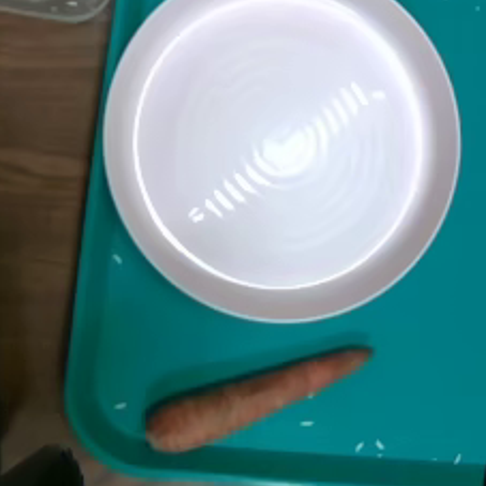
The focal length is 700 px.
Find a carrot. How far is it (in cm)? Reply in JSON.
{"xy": [204, 416], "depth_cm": 35.8}
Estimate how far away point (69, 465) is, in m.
0.09
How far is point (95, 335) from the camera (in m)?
0.36
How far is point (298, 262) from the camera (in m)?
0.38
